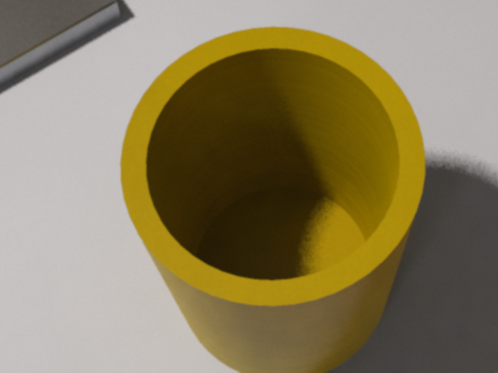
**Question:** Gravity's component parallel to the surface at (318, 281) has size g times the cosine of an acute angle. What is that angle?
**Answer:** Around 90 deg.

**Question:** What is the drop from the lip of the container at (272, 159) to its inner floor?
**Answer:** Around 2 inches.

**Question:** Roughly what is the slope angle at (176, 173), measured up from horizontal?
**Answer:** Around 87 deg.

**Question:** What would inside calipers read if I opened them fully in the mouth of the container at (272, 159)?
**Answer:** Around 2 inches.

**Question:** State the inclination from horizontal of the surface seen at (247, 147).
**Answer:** Around 87 deg.

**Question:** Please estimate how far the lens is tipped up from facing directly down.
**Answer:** Around 23 deg.

